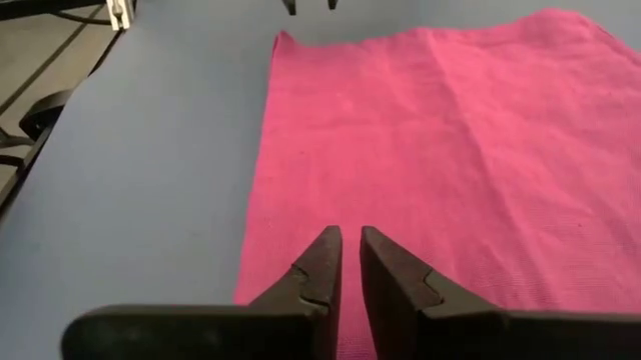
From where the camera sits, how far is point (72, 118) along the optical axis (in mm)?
234

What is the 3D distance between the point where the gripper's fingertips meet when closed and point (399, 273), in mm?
37

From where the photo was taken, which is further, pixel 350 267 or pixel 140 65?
pixel 140 65

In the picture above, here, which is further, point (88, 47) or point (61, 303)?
point (88, 47)

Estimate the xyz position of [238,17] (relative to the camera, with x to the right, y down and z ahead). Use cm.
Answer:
(-8.5, -16.7, 33.1)

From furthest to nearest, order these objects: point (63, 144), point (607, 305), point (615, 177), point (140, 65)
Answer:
point (140, 65) → point (63, 144) → point (615, 177) → point (607, 305)

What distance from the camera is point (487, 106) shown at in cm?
19.1

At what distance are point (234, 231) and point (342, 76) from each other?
0.136m

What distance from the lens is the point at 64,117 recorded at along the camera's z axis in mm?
236

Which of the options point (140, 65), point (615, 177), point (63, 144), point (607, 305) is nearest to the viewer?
point (607, 305)

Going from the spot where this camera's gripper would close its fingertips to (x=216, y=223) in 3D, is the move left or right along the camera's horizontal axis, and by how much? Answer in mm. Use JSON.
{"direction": "left", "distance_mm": 61}

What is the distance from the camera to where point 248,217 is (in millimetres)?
157

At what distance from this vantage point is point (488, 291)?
118 millimetres

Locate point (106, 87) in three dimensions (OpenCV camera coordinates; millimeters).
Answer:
(-174, -76, 261)

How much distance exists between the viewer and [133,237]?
0.157 m

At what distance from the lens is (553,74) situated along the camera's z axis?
0.675ft

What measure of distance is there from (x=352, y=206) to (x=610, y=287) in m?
0.100

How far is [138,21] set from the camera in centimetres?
35.9

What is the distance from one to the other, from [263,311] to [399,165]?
140 millimetres

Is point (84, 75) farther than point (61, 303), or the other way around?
point (84, 75)

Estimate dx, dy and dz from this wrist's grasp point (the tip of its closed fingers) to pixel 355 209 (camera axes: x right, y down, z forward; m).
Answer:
(0.005, -0.006, 0.043)

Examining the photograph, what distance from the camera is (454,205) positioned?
0.480ft

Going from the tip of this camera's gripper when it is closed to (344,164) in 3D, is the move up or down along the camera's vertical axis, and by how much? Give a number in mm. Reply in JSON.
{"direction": "up", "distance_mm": 27}

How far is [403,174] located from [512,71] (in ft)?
0.393

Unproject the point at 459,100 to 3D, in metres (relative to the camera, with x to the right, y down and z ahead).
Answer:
(0.083, -0.049, 0.197)

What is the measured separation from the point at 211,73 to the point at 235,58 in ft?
0.086
